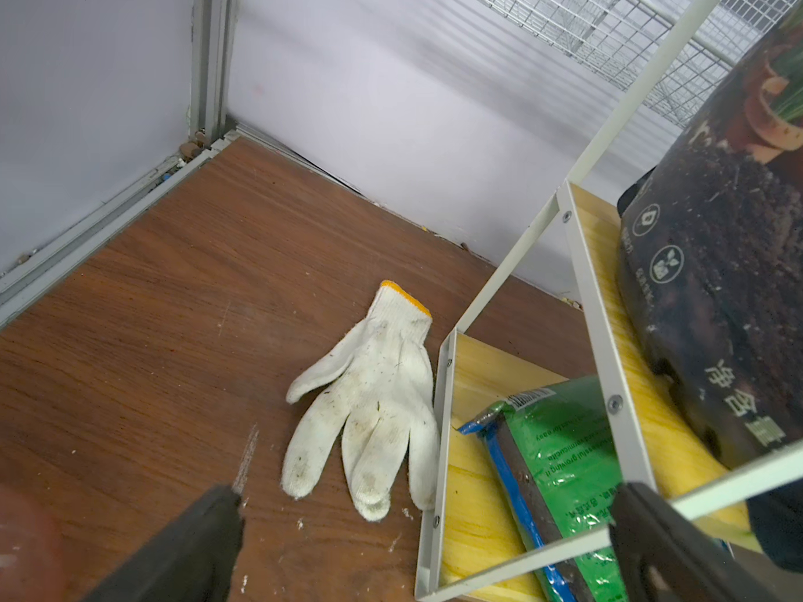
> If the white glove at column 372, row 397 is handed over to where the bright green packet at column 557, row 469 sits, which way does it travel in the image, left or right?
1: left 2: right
2: right
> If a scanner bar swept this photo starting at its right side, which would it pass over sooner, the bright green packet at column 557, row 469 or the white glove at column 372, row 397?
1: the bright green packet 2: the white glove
1: the bright green packet
